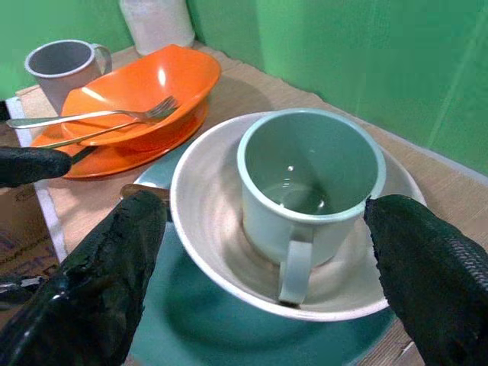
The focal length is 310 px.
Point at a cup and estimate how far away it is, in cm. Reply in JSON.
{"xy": [310, 167], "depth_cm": 22.9}
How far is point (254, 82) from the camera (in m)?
0.411
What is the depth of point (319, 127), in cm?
20.3
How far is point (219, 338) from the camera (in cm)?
19.4
